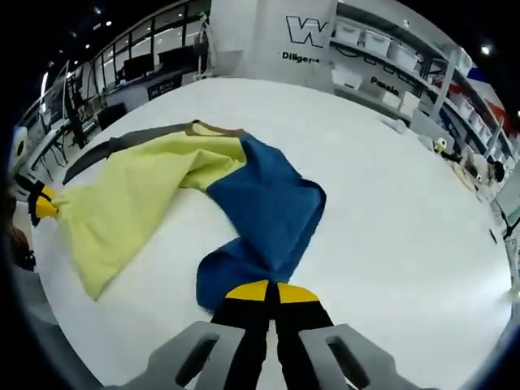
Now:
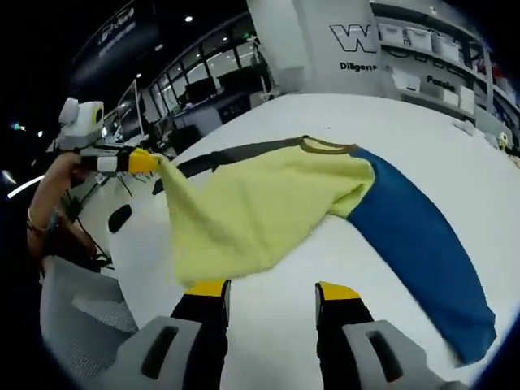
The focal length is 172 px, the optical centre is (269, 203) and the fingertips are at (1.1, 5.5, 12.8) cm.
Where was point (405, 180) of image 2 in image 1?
[281, 160]
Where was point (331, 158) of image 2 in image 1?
[206, 143]
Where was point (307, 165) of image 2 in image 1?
[183, 147]
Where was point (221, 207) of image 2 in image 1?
[99, 196]
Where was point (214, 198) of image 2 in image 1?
[99, 188]
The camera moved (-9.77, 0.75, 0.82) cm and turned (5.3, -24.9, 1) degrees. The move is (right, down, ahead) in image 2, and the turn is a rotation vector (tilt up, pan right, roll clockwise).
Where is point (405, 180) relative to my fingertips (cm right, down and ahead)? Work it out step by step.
Match in image 1: (281, 160)
Lens distortion: too large to triangulate
Depth by eye ≈ 21.8 cm
Right of the camera ≈ 22.6 cm
Down from the camera ≈ -3.8 cm
From the fingertips = (right, down, depth) − fingertips = (22.6, -3.8, 21.8) − (1.1, 5.5, 12.8) = (21.5, -9.3, 9.0) cm
Between the fingers? no
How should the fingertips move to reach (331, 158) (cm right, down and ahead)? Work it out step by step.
Match in image 1: (206, 143)
Lens distortion: too large to triangulate
Depth by eye ≈ 29.0 cm
Right of the camera ≈ 11.1 cm
Down from the camera ≈ -8.2 cm
From the fingertips = (right, down, depth) − fingertips = (11.1, -8.2, 29.0) − (1.1, 5.5, 12.8) = (10.0, -13.7, 16.2) cm
Between the fingers? no
